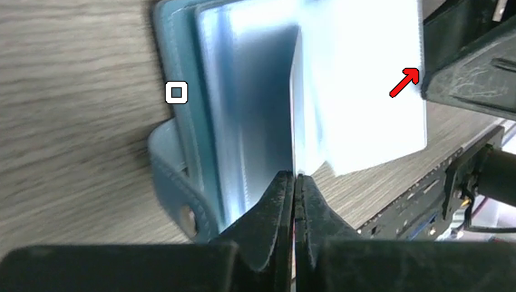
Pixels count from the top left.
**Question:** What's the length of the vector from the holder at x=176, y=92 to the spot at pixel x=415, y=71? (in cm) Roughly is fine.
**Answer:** 10

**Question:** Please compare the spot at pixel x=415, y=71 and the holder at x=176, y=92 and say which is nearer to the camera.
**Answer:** holder at x=176, y=92

